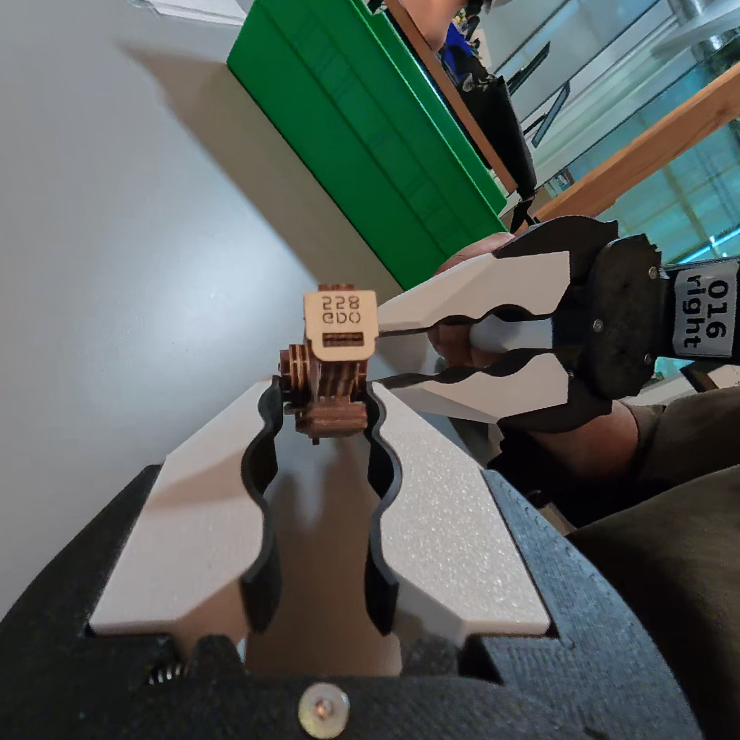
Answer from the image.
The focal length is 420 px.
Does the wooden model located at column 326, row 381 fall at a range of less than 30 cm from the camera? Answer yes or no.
yes
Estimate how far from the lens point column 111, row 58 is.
~25.4 cm
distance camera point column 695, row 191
~536.9 cm
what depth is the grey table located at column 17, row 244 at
~14.6 cm
